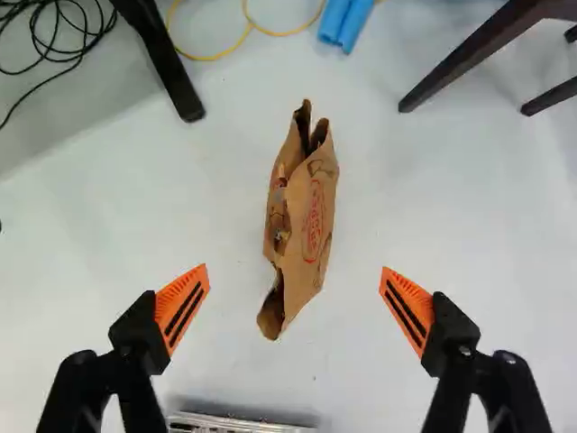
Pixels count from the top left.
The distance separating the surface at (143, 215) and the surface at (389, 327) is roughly 0.828 meters.
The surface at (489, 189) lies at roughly 0.687 meters from the camera.
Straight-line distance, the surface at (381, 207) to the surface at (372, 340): 0.430 meters.
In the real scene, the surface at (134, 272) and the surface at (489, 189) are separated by 1.130 meters, point to point.
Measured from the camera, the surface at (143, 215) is 0.622 meters away.
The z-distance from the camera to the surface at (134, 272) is 0.630 meters.
